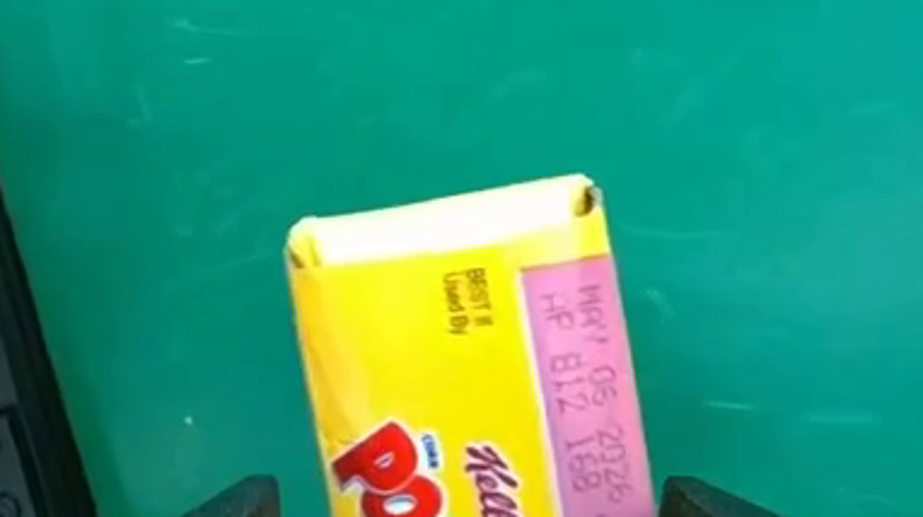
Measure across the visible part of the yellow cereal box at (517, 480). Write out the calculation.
Real size ≈ 4.1 cm
Endpoints: (331, 513), (646, 459)
Size in pixels = √((646 − 331)² + (513 − 459)²) = 320 px
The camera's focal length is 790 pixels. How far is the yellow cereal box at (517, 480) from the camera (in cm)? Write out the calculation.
Depth = focal length × real size / size in pixels = 790 × 4.1 / 320 = 10.1 cm
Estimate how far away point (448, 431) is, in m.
0.098
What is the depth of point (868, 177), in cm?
19.9
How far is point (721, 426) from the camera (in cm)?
21.2
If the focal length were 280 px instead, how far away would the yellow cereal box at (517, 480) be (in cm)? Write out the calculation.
Depth = focal length × real size / size in pixels = 280 × 4.1 / 320 = 3.6 cm
